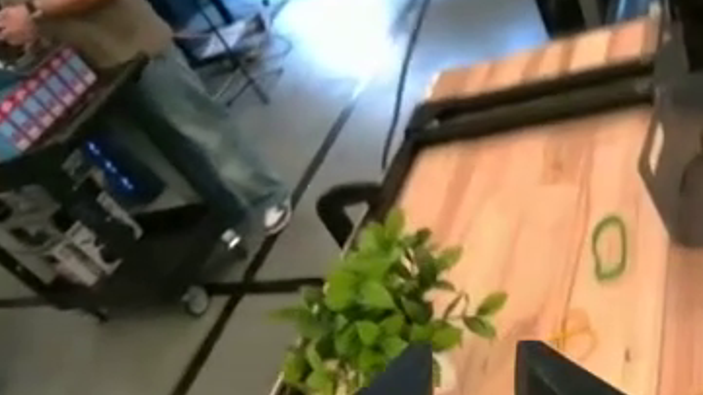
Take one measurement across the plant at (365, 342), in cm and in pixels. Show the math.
True span: about 15.7 cm
Edges: (312, 394), (461, 251)
Span in the image = sqrt((461 - 312)^2 + (394 - 251)^2) = 207 px
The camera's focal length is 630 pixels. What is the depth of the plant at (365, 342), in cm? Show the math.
Distance from the camera = focal length * true span / span in the image = 630 * 15.7 / 207 = 47.8 cm
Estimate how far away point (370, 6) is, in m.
4.079
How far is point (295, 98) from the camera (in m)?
3.590
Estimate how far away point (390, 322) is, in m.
0.436
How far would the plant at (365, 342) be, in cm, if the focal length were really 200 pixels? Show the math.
Distance from the camera = focal length * true span / span in the image = 200 * 15.7 / 207 = 15.2 cm
